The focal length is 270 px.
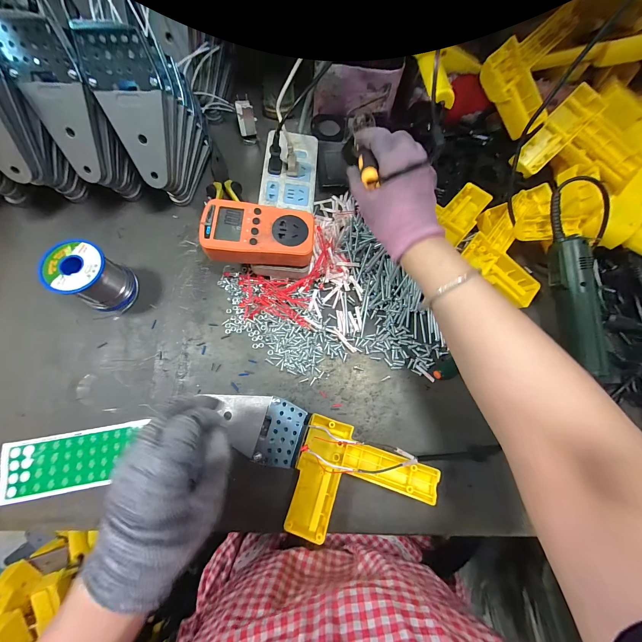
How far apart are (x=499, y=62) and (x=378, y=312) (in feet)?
1.309

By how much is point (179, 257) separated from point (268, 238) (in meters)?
0.154

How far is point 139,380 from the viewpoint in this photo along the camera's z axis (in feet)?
1.080

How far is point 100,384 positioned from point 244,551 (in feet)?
0.908

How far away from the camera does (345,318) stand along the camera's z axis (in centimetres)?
36.3

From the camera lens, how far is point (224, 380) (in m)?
0.335

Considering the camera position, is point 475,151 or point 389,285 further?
point 475,151

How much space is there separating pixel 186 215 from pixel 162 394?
254mm

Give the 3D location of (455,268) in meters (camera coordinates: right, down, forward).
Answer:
(0.121, -0.047, 0.243)

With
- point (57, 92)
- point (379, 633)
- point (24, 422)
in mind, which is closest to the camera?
point (379, 633)

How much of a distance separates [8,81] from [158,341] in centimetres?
30.9

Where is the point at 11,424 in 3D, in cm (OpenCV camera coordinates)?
(-35.5, 11.8, 30.9)

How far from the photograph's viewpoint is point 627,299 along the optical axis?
1.285 feet

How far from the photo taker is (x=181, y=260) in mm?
378

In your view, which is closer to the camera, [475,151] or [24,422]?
[24,422]

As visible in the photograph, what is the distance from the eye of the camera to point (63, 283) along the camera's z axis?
29.7 centimetres

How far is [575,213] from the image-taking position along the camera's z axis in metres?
0.389

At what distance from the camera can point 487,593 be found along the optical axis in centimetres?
68.9

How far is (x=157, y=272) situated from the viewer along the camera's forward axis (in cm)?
37.1

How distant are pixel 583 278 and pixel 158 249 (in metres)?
0.566

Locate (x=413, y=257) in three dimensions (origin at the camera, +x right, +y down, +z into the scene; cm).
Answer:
(8.9, -6.1, 25.8)

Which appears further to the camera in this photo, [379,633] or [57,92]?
[57,92]

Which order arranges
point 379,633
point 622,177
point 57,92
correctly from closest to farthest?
point 379,633
point 57,92
point 622,177
